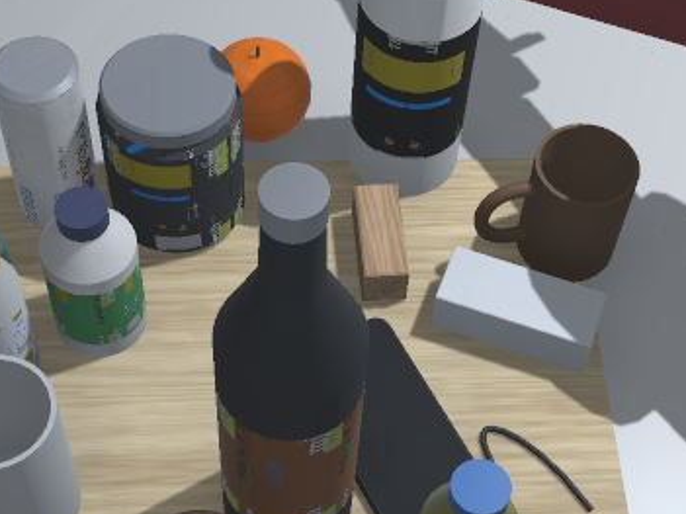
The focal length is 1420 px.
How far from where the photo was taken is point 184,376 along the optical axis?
2.894 ft

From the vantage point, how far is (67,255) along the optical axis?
0.81 m

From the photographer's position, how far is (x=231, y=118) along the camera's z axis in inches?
34.08

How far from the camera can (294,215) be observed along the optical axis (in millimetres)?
582

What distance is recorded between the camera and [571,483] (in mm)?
846

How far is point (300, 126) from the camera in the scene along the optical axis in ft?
3.29

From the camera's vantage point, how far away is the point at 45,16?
1052mm

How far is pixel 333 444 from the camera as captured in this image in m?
0.71
